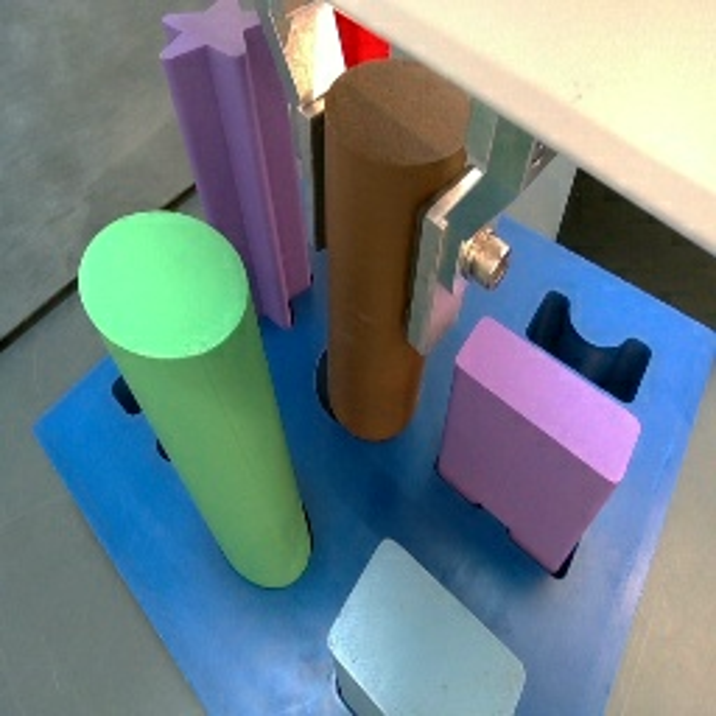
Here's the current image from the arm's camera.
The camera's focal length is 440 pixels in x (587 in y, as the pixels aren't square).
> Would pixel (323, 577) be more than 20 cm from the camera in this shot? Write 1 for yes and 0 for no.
0
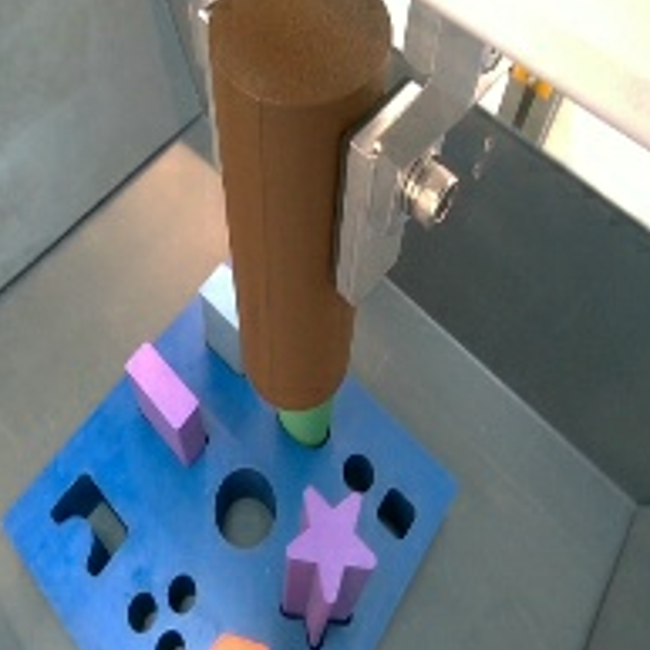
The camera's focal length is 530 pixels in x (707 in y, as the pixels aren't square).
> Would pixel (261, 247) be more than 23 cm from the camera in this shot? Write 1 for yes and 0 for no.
0
